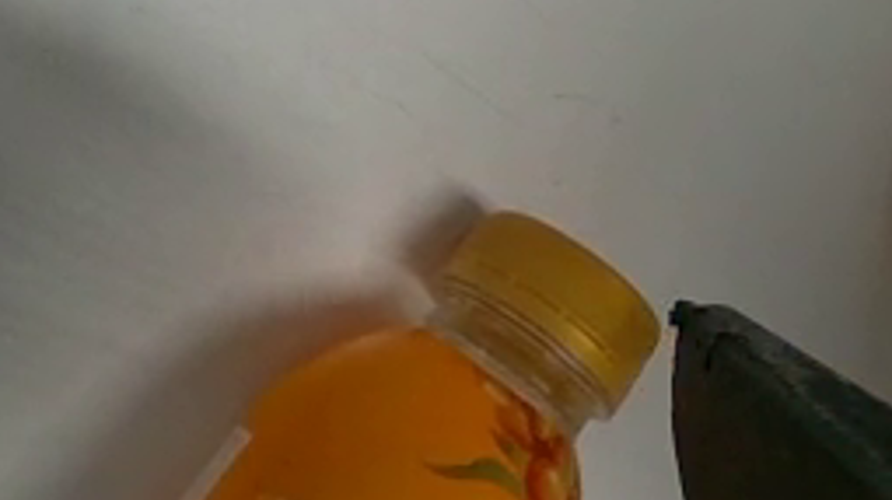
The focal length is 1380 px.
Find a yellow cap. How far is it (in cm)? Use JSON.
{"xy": [554, 309], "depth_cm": 23.5}
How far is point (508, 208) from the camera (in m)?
0.266
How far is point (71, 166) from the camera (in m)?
0.230
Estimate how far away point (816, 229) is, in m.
0.298
